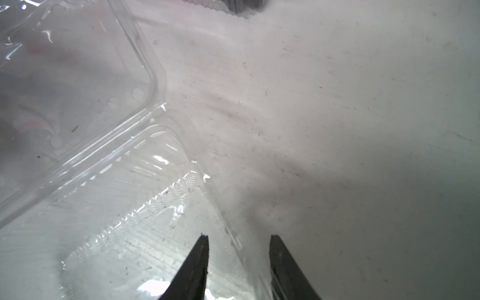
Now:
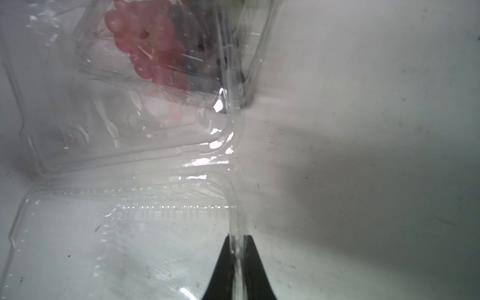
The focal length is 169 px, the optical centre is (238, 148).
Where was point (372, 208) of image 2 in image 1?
[388, 121]
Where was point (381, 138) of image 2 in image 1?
[406, 52]
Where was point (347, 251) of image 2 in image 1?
[357, 162]
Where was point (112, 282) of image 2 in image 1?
[92, 185]
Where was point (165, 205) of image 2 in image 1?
[158, 107]
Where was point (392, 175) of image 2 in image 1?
[413, 90]
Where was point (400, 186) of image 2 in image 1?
[421, 100]
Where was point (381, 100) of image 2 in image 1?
[409, 13]
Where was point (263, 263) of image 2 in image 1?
[265, 170]
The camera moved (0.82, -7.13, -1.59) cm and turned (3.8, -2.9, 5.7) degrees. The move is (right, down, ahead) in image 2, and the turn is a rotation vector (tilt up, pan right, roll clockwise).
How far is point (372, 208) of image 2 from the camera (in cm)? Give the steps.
In image 1: (388, 121)
Lens distortion: small
With the camera's turn undone = (388, 121) rotated by (-3.8, 2.9, -5.7) degrees = (399, 116)
Parallax in y = 116 - 208 = -92 px
Pixels from centre = 116 - 148 = -32 px
Depth = (focal length × move down - pixels from centre × move ahead) / parallax = (169 × (-7.13) - (-32) × (-1.59)) / (-92) = (-1204.97 - 50.88) / (-92) = -1255.85 / (-92) = 13.7 cm
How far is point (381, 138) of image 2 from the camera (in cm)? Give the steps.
In image 1: (406, 52)
Lens distortion: small, but non-square pixels can throw off triangulation
Depth ≈ 15.4 cm
